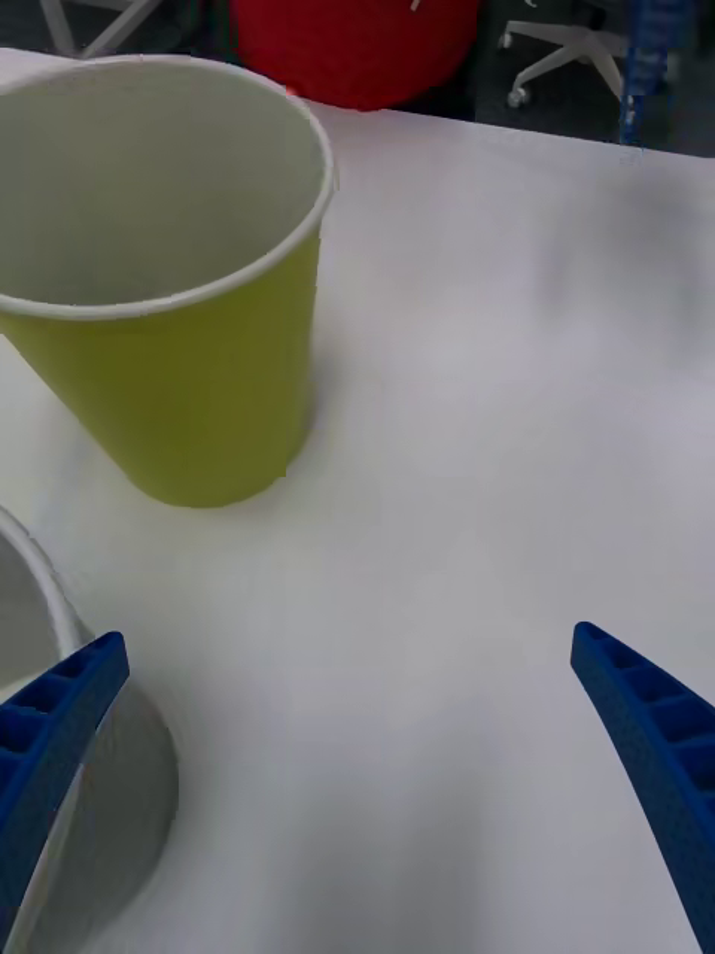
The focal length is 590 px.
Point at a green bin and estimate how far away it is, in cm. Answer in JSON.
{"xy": [194, 357], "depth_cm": 27.9}
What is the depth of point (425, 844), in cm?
34.5
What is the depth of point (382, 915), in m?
0.327
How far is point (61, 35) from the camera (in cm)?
198.5
